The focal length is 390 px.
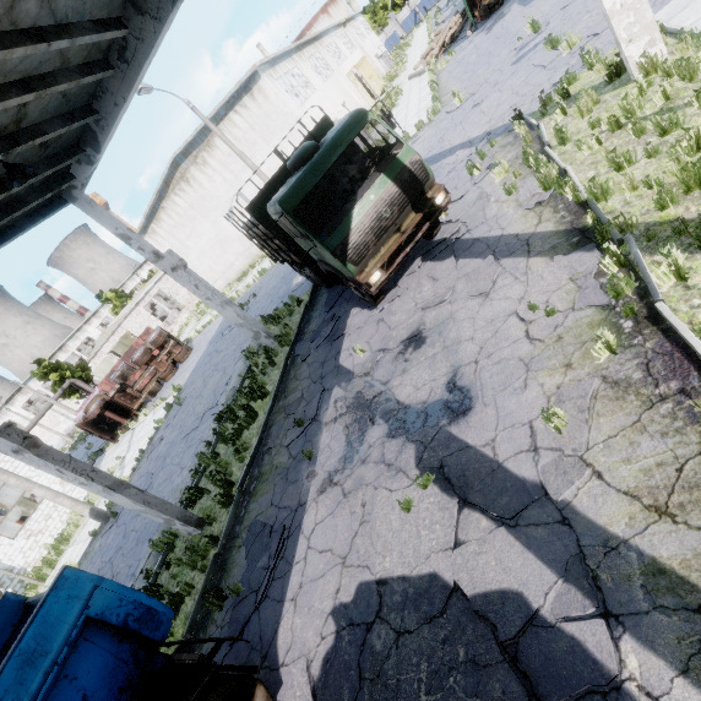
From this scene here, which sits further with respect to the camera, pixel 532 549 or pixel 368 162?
pixel 368 162

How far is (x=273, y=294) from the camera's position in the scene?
20.6m

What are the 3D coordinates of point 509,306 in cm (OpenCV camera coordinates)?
(273, -75, 671)

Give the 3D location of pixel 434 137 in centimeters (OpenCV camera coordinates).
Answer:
(361, -915, 1675)

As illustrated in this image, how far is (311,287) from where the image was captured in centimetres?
1574

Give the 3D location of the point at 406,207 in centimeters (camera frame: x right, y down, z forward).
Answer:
(123, -314, 857)

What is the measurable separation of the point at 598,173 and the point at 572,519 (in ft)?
20.8

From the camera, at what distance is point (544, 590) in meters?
3.81

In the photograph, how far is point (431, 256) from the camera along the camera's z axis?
9919 millimetres

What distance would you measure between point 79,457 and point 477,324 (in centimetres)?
4419

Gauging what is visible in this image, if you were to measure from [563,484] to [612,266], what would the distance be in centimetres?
324

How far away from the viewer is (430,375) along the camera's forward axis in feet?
23.4

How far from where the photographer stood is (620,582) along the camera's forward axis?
11.3ft

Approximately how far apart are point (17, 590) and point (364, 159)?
86.5 feet

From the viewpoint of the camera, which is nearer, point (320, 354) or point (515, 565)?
point (515, 565)

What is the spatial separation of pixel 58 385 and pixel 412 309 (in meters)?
52.3

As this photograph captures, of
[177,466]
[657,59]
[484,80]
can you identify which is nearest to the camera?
[657,59]

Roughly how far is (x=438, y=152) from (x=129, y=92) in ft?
34.3

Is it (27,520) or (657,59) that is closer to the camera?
(657,59)

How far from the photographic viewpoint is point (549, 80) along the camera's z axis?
37.7 feet

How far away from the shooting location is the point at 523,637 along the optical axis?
3.69 m

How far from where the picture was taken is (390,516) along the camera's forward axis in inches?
226

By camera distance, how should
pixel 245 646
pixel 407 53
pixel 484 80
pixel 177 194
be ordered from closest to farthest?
1. pixel 245 646
2. pixel 484 80
3. pixel 177 194
4. pixel 407 53
